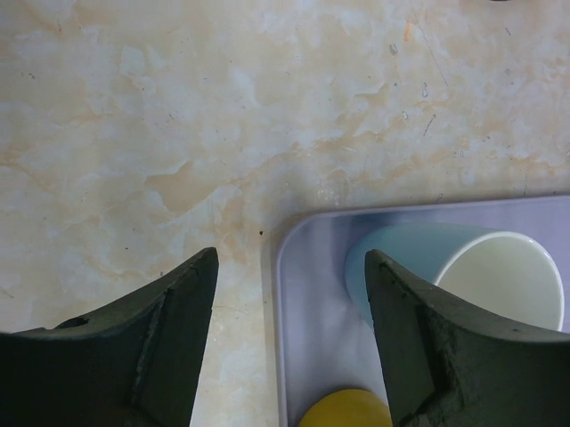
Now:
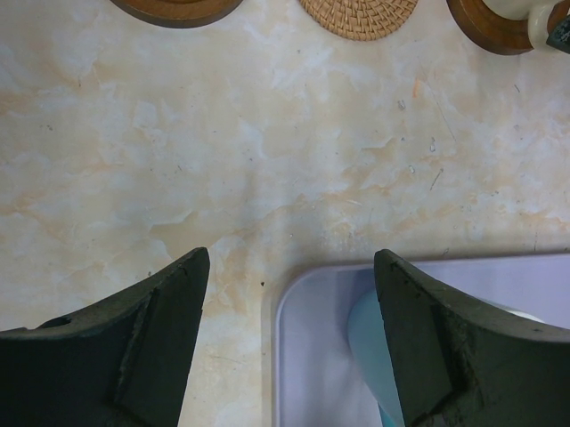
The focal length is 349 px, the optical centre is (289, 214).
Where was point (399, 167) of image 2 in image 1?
[392, 113]
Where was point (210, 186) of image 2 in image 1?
[204, 135]
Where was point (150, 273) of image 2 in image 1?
[147, 225]
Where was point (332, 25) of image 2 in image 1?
out of view
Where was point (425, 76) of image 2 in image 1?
[416, 19]
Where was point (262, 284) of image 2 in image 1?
[260, 233]
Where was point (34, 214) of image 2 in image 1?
[23, 168]
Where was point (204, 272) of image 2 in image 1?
on the gripper
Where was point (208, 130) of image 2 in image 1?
[199, 77]
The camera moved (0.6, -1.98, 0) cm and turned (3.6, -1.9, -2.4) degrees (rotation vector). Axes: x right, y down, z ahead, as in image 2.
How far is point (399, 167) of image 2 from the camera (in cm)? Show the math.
Same point in image 1: (392, 113)
Lens distortion: small
Without the rotation = (392, 113) rotated by (-3.6, 1.9, 2.4) degrees = (407, 140)
Parallax in y = 140 - 167 = -27 px
Pixels from centre = 140 - 214 = -74 px
Depth = (focal length * move down - pixels from centre * move ahead) / parallax = (349 * (-1.98) - (-74) * 0) / (-27) = (-691.02 - 0) / (-27) = -691.02 / (-27) = 25.6 cm
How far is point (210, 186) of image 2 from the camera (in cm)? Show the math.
Same point in image 1: (204, 135)
Lens distortion: small
Without the rotation = (204, 135) rotated by (-3.6, 1.9, 2.4) degrees = (220, 155)
Parallax in y = 155 - 186 = -31 px
Pixels from centre = 155 - 214 = -59 px
Depth = (focal length * move down - pixels from centre * move ahead) / parallax = (349 * (-1.98) - (-59) * 0) / (-31) = (-691.02 - 0) / (-31) = -691.02 / (-31) = 22.3 cm
